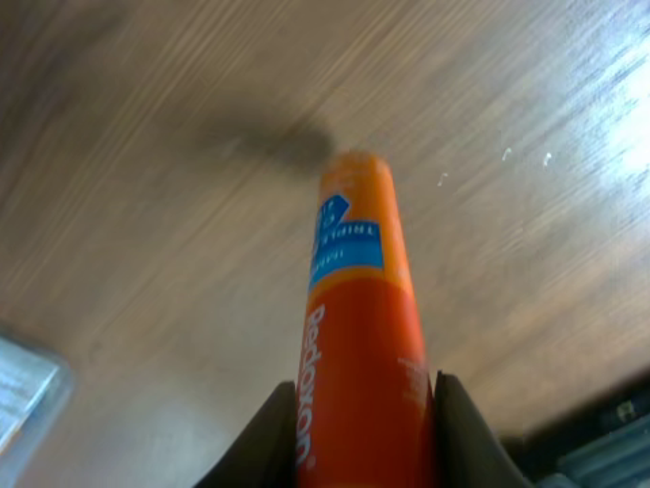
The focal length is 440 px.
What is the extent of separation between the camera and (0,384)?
235 millimetres

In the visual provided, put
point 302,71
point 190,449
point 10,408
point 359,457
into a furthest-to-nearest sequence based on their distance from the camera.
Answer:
point 190,449
point 10,408
point 302,71
point 359,457

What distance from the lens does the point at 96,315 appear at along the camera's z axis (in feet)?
0.801

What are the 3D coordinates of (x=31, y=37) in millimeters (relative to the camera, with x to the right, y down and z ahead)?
(-113, -80, 173)

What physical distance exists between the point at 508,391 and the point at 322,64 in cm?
21.1

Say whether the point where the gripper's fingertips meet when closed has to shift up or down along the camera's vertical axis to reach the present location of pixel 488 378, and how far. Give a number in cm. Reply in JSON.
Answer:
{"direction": "down", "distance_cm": 4.4}

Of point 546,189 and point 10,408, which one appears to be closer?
point 546,189

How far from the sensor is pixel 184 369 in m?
0.262

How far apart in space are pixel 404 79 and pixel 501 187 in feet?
0.215

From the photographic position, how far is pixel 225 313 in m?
0.239

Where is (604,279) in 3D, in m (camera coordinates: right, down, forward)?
(0.141, 0.018, 0.213)

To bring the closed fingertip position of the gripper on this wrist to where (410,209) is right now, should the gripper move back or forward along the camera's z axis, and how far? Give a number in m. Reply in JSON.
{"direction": "forward", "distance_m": 0.106}

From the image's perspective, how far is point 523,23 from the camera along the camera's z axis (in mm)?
159

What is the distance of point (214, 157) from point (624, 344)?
0.237 m

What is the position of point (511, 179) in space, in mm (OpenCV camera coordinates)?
(82, -28, 190)

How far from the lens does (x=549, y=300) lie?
222mm

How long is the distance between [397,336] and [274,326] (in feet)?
0.543

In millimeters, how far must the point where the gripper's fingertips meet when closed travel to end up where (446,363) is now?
171

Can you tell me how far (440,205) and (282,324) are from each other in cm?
10.6

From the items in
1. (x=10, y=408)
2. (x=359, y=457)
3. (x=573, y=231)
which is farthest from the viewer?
(x=10, y=408)

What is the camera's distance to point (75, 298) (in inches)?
9.42

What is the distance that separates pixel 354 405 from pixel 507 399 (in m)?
0.229

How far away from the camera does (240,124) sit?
0.185 meters

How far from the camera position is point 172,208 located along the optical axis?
8.18 inches

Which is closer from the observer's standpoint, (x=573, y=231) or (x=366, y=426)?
(x=366, y=426)

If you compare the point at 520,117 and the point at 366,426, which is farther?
the point at 520,117

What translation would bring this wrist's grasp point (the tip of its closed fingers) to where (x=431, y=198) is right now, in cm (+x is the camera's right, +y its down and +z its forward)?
(4.4, -5.5, 10.2)
